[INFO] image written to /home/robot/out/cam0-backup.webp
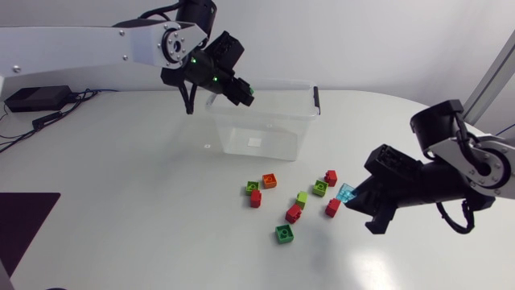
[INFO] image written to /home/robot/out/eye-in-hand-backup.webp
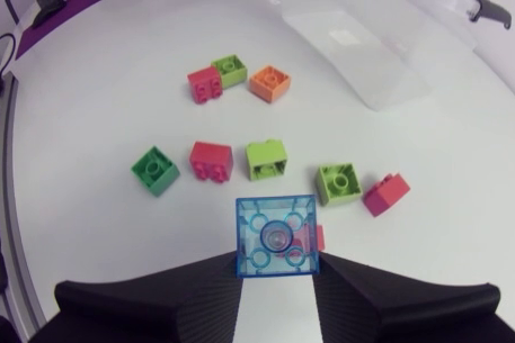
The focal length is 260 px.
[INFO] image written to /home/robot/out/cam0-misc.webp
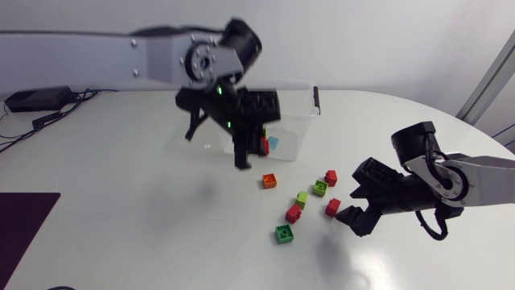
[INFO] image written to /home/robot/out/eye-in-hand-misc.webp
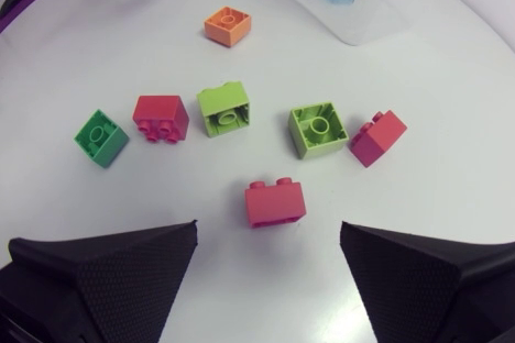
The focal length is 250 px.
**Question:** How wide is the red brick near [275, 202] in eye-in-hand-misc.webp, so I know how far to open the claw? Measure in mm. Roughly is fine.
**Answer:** 22 millimeters or so.

